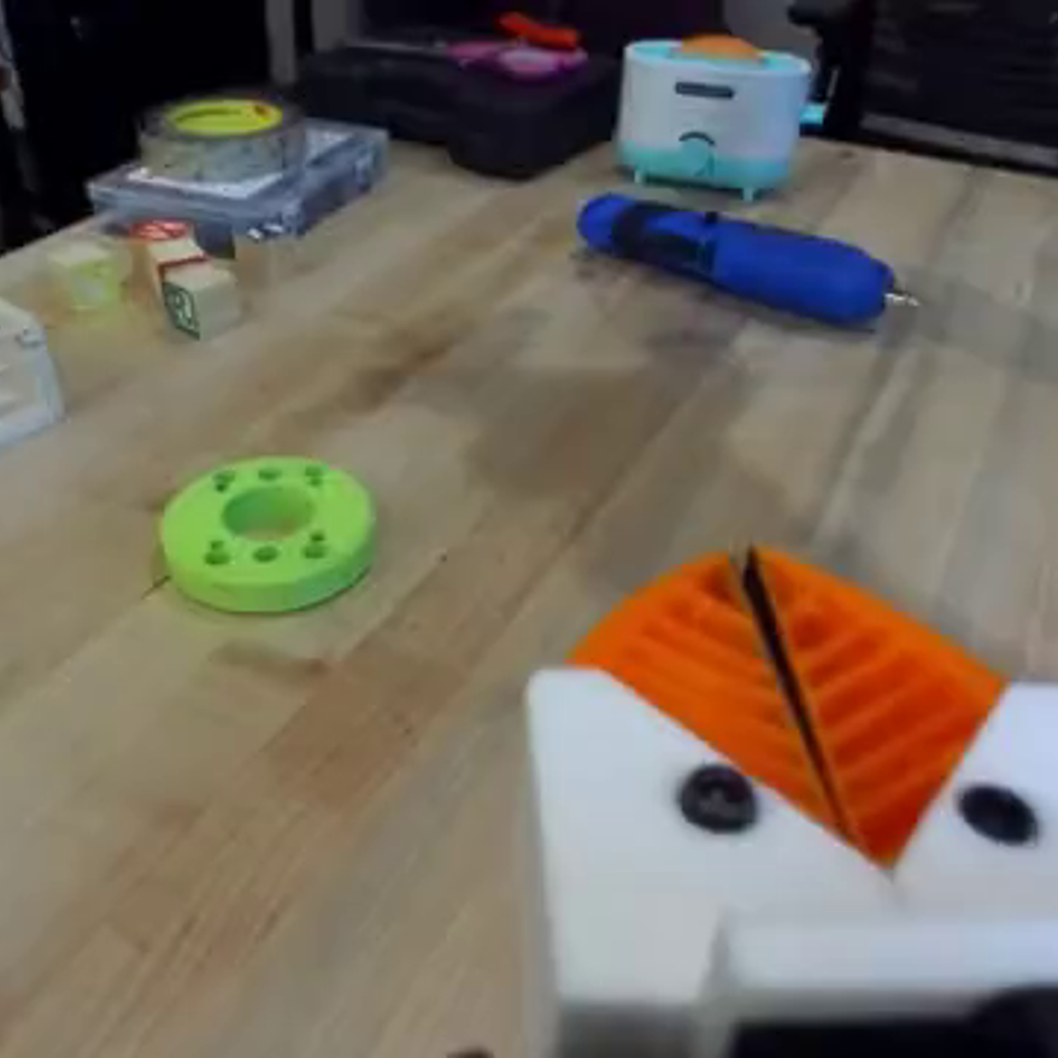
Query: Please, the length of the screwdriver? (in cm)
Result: 21.7
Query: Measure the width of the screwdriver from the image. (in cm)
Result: 4.2
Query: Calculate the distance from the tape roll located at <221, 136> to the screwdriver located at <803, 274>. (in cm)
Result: 38.1
